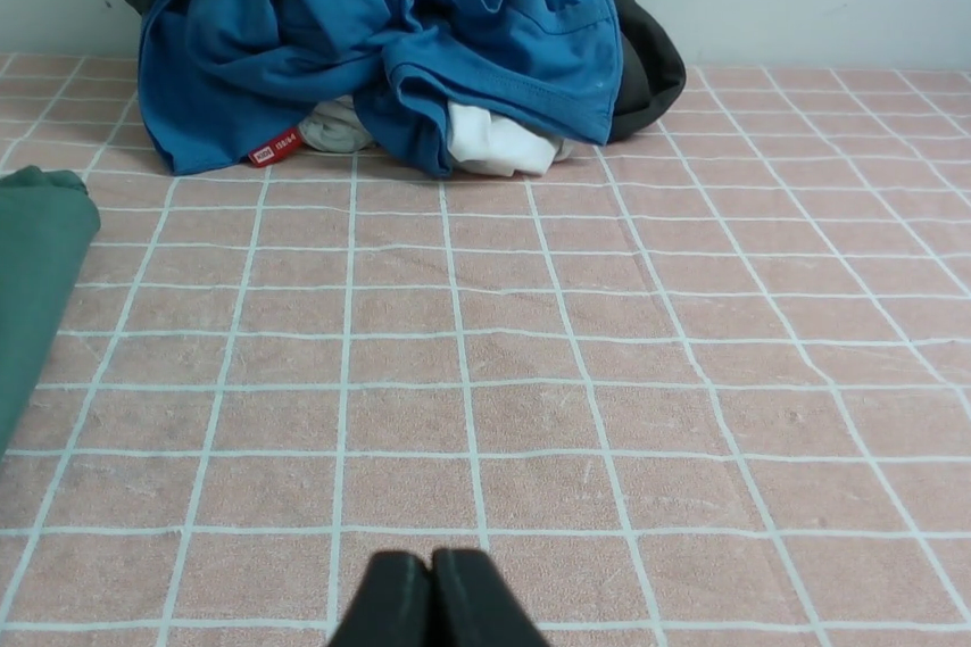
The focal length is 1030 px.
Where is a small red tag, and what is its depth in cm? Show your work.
Location: (272, 152)
Opposite edges: (253, 164), (299, 135)
Size in pixels = √((299 − 253)² + (164 − 135)²) = 54 px
True size ≈ 3.2 cm
Distance = focal length × true size / size in pixels = 1030 × 3.2 / 54 = 61.0 cm
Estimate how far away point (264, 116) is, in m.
0.580
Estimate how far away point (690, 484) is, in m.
0.365
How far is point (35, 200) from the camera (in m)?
0.455
